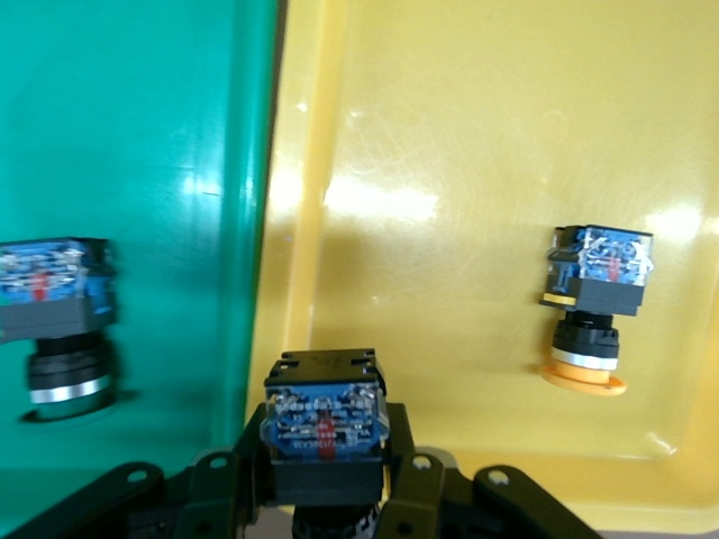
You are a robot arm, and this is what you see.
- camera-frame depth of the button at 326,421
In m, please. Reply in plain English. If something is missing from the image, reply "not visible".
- The button at 326,421 sits 0.121 metres from the camera.
